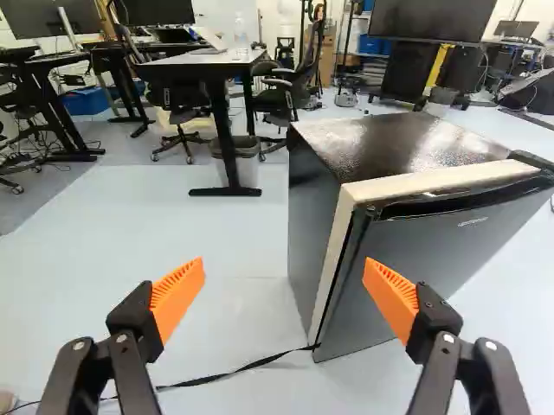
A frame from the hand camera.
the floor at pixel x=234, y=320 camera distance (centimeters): 94.0
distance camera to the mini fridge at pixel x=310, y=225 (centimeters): 56.9
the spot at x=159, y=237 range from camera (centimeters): 131.1
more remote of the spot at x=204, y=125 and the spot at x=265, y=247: spot at x=204, y=125
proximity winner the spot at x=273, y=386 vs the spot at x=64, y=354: spot at x=64, y=354
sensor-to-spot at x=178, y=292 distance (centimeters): 14.0
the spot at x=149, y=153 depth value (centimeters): 222.2
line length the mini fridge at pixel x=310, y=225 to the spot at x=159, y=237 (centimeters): 114.9
